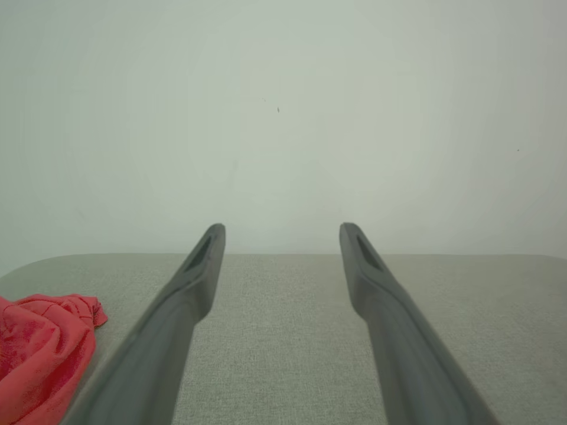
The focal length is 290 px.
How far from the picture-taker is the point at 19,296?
35.3cm

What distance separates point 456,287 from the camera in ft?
1.382

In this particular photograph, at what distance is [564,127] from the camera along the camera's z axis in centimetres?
64.5

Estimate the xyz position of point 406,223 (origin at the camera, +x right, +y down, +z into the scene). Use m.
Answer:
(0.292, 0.026, 0.680)

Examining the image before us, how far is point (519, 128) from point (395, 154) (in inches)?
11.59

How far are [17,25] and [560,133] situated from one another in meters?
1.138

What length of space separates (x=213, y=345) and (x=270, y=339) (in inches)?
2.32

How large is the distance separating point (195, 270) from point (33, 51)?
674mm

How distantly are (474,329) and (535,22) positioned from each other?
0.649 meters

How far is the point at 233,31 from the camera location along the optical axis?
52.9cm

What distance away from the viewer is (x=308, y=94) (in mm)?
573

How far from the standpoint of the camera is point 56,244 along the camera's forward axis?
606mm

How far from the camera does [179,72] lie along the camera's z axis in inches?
21.18

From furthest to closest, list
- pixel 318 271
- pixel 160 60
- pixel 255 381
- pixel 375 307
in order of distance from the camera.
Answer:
pixel 160 60 → pixel 318 271 → pixel 255 381 → pixel 375 307

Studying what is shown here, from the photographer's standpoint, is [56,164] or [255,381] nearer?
[255,381]

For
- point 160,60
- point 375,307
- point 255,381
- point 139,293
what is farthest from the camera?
point 160,60

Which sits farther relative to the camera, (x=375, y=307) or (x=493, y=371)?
(x=493, y=371)

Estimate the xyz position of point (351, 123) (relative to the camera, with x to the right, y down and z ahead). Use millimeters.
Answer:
(140, -185, 597)

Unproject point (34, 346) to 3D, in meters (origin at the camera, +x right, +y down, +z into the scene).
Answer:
(-0.207, 0.112, 0.220)

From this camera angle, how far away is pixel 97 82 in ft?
1.727

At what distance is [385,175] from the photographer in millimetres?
637

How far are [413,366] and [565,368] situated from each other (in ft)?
1.231

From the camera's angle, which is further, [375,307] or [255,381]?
[255,381]
